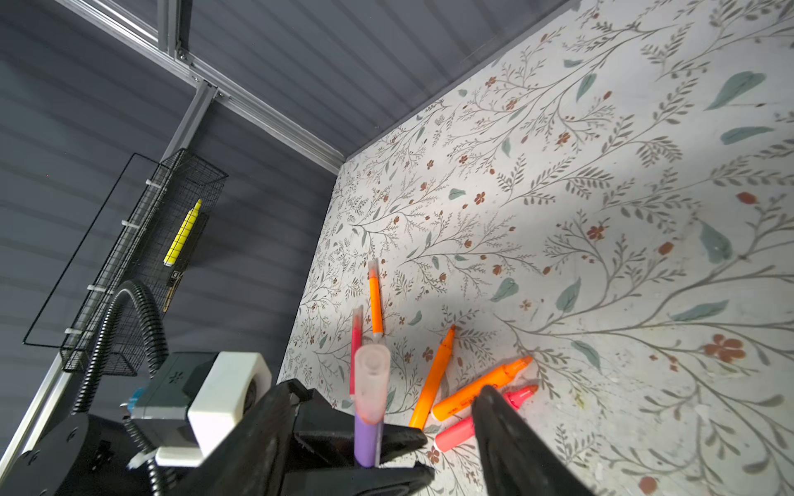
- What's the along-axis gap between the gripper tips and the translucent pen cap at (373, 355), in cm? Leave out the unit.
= 2.4
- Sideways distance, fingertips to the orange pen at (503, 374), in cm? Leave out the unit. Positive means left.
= -11.4
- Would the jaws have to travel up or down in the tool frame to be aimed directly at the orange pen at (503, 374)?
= down
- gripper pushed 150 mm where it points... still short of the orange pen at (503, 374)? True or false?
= false
